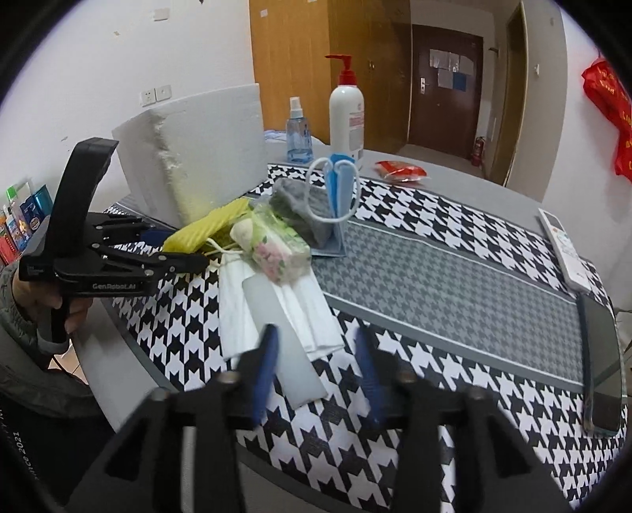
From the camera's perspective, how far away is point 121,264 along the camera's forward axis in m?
0.140

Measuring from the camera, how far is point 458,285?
187 millimetres

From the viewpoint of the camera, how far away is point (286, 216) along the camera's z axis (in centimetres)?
19.2

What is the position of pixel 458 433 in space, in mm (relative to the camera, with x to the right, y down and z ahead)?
(45, 52, 53)

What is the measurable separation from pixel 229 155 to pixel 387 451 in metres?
0.342

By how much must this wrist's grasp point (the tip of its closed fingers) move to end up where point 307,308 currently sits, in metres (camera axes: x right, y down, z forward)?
(-0.007, -0.008, 0.042)

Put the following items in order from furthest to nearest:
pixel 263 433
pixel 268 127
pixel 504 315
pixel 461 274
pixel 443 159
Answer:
pixel 443 159, pixel 268 127, pixel 461 274, pixel 504 315, pixel 263 433

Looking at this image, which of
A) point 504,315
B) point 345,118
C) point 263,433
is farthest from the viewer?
point 345,118

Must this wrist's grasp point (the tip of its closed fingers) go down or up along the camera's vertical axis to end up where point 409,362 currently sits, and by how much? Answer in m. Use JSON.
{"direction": "down", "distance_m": 0.025}

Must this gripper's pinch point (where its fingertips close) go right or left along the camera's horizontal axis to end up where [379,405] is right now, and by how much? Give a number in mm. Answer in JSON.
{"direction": "right", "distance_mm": 19}

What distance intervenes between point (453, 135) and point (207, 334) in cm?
390.2

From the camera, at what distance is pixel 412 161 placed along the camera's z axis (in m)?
0.423

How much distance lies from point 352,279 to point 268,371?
0.126 m

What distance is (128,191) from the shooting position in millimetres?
900

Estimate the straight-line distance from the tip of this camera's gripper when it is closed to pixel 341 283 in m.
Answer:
0.075

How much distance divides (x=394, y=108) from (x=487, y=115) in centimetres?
154.3

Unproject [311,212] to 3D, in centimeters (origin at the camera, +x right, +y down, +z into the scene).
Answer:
(-0.4, -4.3, 18.1)

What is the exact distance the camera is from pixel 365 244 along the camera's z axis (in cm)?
23.3

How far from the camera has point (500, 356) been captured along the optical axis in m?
0.133

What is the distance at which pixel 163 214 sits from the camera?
0.274m

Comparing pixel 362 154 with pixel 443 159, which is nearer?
pixel 362 154

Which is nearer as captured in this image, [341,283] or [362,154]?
[341,283]

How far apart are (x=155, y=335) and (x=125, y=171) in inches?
11.09

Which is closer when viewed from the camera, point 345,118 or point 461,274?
point 461,274

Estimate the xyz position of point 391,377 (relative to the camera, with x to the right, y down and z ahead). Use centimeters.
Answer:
(2.7, 3.9, 7.7)

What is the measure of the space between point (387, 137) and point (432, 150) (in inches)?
47.75

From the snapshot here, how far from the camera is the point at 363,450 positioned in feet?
0.341
